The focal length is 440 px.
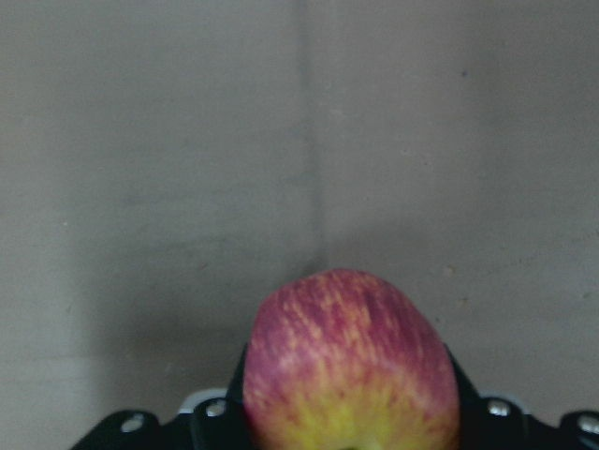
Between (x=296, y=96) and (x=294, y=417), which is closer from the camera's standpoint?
(x=294, y=417)

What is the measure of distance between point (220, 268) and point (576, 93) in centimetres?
15.5

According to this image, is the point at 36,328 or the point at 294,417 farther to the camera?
the point at 36,328

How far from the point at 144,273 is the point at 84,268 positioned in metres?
0.03

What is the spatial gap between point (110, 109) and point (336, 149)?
0.09 meters

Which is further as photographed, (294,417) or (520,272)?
(520,272)

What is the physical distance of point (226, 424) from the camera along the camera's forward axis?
10.4 centimetres

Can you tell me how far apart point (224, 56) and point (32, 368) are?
0.505ft

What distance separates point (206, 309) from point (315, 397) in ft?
0.29

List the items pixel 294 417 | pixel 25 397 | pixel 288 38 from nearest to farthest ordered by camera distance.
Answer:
pixel 294 417, pixel 288 38, pixel 25 397

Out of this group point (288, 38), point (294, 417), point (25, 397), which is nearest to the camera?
point (294, 417)

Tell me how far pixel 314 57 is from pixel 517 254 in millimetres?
111

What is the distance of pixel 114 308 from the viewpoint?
0.18 m

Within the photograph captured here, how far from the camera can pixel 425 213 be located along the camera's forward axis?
17.4 centimetres

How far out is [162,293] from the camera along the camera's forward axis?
0.18 meters

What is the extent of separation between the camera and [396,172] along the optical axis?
17.2 centimetres

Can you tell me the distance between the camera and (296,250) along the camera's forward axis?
0.18 m

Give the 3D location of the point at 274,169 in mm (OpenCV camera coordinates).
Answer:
(-13, -22, 173)

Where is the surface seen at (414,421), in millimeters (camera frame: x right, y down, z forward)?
(25, 46, 103)

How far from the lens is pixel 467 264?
17.6cm

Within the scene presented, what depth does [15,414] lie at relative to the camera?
0.620 ft

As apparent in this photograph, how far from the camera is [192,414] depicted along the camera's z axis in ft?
0.35

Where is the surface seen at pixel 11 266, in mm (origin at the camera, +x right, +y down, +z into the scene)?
(-123, 18, 181)
